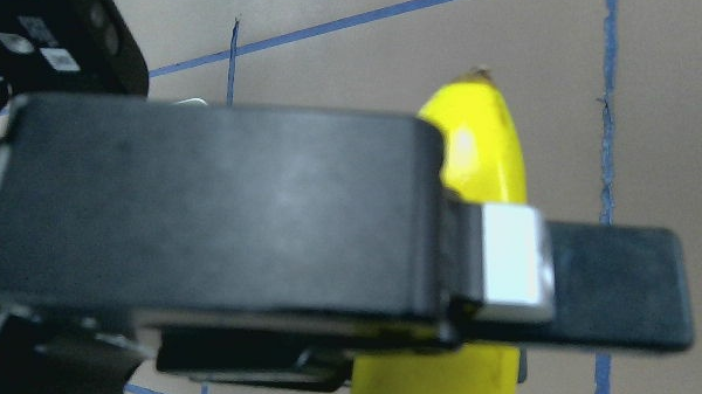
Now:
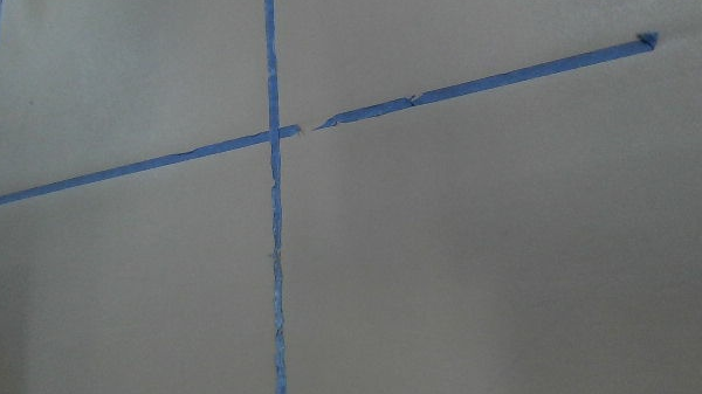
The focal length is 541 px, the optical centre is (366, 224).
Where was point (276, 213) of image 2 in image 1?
[610, 49]
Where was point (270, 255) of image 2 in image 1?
[599, 99]
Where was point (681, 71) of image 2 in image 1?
out of view
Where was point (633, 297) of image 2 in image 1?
out of view
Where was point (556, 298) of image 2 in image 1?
out of view
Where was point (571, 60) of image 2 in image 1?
out of view
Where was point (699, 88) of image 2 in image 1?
out of view
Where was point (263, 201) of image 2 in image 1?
[591, 36]
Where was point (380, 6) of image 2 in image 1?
out of view
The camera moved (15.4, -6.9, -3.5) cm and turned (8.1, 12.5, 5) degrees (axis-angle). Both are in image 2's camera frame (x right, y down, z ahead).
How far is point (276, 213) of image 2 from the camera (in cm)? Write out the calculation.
Match in image 1: (610, 49)
Lens distortion: small
Without the rotation = (610, 49) rotated by (-8.1, -12.5, -5) degrees = (462, 125)
Parallax in x = 462 - 276 = 186 px
Pixels from centre = 462 - 366 = 96 px
Depth = (focal length * move right - pixels from centre * move ahead) / parallax = (541 * 15.4 - 96 * (-3.5)) / 186 = (8331.4 - (-336)) / 186 = 8667.4 / 186 = 46.6 cm
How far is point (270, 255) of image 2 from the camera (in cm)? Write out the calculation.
Match in image 1: (599, 99)
Lens distortion: small
Without the rotation = (599, 99) rotated by (-8.1, -12.5, -5) degrees = (458, 170)
Parallax in x = 458 - 270 = 188 px
Pixels from centre = 458 - 366 = 92 px
Depth = (focal length * move right - pixels from centre * move ahead) / parallax = (541 * 15.4 - 92 * (-3.5)) / 188 = (8331.4 - (-322)) / 188 = 8653.4 / 188 = 46.0 cm
